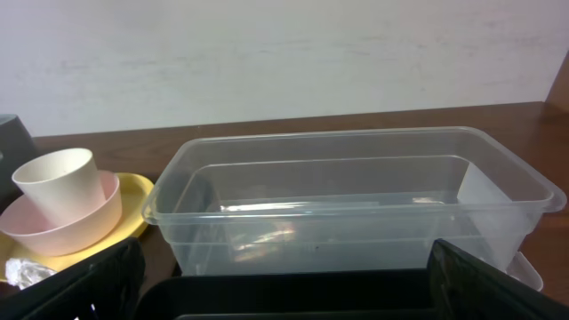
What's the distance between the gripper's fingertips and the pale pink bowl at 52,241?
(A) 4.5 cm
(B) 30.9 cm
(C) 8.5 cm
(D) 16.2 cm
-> B
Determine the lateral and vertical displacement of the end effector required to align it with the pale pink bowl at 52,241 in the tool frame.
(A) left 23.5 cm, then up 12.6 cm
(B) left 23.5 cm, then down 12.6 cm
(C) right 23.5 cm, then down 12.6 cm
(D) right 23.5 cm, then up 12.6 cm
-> B
